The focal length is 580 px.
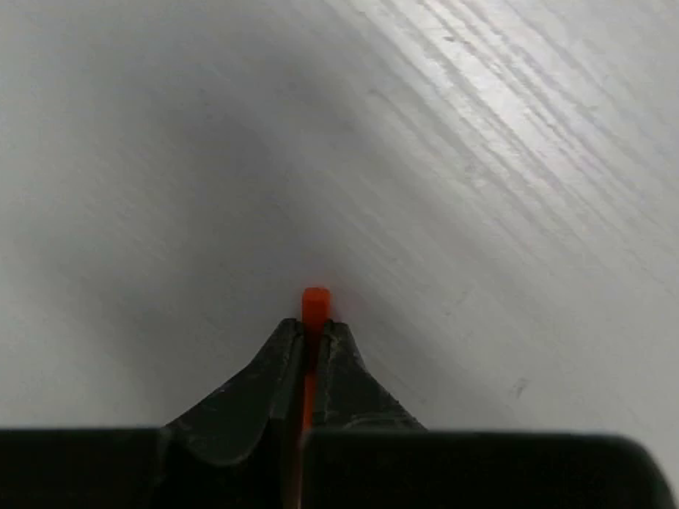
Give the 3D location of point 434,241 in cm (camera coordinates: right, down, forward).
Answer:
(2.4, -0.3, 14.3)

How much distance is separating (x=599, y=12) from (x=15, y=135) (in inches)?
5.36

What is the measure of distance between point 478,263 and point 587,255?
27 millimetres

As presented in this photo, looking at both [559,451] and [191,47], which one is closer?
[559,451]

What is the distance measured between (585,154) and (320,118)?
0.06 m

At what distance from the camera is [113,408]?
0.518 ft

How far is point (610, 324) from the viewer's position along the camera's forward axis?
0.490ft

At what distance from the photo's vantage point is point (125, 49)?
130 millimetres

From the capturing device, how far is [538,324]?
14.9cm

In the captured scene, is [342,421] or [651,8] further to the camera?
[651,8]

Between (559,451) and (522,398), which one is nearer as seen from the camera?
(559,451)

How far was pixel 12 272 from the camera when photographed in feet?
0.48

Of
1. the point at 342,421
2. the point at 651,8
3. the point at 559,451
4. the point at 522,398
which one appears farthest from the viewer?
the point at 522,398

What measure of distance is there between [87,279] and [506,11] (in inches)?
4.68

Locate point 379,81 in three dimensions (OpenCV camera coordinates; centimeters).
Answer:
(0.9, -3.9, 13.1)

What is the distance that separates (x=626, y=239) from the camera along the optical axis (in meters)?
0.14

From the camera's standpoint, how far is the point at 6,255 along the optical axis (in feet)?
0.47

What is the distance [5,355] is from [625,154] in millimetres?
167

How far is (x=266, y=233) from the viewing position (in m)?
0.14

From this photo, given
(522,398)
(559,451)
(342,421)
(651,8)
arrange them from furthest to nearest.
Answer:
1. (522,398)
2. (651,8)
3. (342,421)
4. (559,451)

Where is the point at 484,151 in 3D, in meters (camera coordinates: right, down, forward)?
(0.034, -0.024, 0.136)

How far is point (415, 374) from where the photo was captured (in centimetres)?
15.4

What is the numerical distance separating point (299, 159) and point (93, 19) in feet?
0.18
